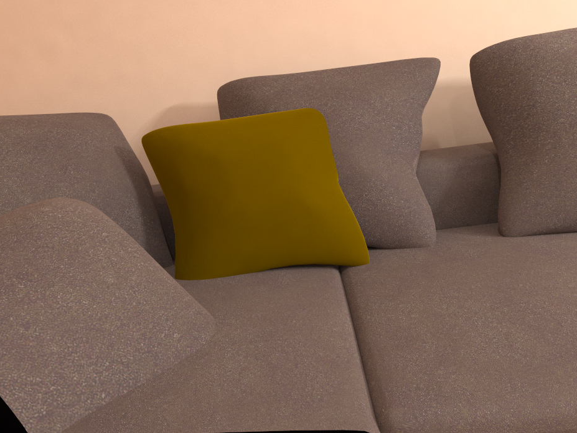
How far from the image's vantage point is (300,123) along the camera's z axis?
165cm

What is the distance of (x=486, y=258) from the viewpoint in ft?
4.71

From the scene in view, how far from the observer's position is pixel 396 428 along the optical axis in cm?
89

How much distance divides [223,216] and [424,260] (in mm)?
563

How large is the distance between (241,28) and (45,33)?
752 mm

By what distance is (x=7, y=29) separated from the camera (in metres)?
2.10

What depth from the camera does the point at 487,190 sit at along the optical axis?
5.88 ft

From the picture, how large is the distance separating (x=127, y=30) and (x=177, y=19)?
0.65ft

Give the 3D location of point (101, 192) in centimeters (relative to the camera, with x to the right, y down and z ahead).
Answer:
(-53, -7, 156)

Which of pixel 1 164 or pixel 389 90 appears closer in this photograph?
pixel 1 164

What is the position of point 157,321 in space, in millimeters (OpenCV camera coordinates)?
(-259, 207, 1089)

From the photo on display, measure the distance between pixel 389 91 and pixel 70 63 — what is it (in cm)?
125

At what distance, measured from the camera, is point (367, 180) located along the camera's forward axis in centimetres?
163

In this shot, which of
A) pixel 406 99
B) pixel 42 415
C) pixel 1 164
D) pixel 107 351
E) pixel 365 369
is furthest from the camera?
pixel 406 99

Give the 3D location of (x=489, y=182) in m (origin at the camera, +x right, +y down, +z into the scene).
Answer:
(0.65, -0.11, 1.79)

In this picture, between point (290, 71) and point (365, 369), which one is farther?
point (290, 71)

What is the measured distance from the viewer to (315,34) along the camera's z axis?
2.11 metres

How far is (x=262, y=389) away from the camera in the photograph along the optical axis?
3.20 ft

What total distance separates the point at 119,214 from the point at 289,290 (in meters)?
0.56

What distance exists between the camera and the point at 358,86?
1.75 metres

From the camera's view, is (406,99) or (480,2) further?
(480,2)

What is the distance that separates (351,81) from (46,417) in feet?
4.28

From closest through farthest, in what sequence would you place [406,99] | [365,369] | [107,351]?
[107,351]
[365,369]
[406,99]
